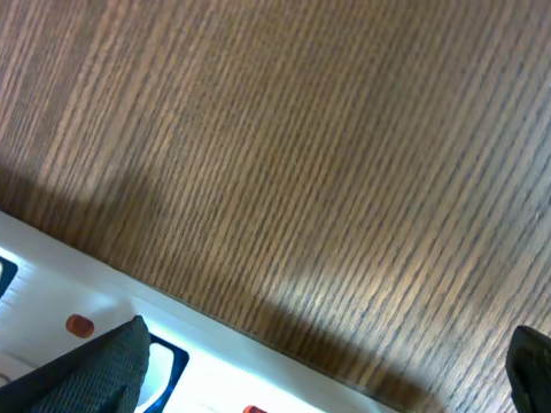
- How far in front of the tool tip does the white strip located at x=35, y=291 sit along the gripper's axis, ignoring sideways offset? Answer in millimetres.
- 10 millimetres
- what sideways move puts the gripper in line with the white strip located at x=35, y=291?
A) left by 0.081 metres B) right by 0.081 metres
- A)
